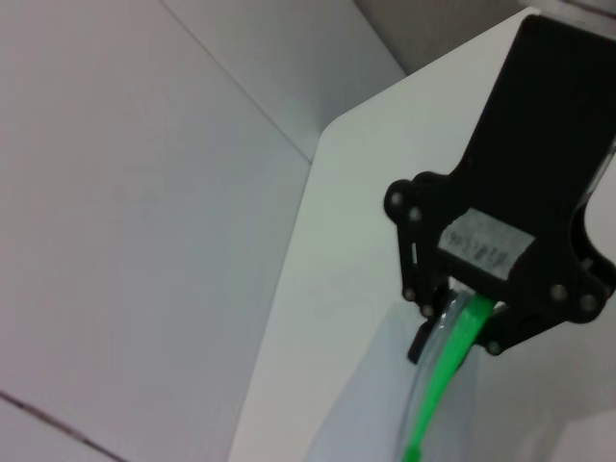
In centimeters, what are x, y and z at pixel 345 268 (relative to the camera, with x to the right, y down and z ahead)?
(3.5, 2.8, 47.5)

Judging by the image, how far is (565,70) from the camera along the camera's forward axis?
134mm

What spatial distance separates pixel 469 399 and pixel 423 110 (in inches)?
11.43

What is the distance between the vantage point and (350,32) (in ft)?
2.552

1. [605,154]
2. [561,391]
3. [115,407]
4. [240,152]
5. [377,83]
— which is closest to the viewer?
[605,154]

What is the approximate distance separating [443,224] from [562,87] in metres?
0.043

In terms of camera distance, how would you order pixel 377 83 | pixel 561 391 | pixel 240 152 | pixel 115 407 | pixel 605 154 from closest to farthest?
pixel 605 154 < pixel 561 391 < pixel 115 407 < pixel 240 152 < pixel 377 83

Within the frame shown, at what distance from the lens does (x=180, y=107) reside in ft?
1.711

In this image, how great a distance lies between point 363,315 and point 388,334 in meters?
0.038

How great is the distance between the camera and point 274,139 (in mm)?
609

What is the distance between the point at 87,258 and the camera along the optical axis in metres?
0.413

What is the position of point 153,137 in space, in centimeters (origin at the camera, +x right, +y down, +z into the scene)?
(-12.3, -8.0, 48.8)

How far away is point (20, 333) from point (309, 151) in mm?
370

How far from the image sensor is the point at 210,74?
0.562 metres

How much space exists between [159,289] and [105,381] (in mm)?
81

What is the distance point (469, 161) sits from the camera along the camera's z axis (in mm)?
149

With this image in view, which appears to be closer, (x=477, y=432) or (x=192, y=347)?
(x=477, y=432)

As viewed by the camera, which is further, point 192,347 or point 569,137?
point 192,347

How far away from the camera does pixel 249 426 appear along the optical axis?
44.7 cm

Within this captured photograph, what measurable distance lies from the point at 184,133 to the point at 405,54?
17.68 inches

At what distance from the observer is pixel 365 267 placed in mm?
454

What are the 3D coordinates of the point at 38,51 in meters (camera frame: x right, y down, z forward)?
(-0.190, -0.132, 0.428)

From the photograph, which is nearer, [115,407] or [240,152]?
[115,407]
